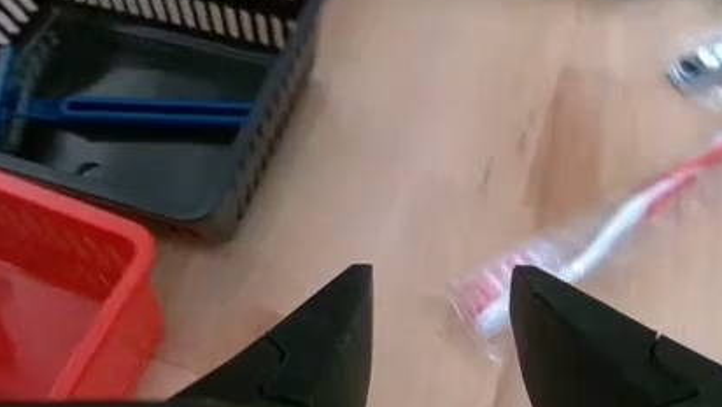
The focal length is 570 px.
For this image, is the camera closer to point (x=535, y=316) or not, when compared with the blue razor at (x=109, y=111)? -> Yes.
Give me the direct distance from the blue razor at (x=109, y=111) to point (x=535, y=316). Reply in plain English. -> Somewhere around 0.195 metres.
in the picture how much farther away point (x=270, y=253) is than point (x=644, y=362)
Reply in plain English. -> Just about 0.140 metres.
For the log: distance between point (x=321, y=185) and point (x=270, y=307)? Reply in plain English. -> My estimate is 0.050 metres.
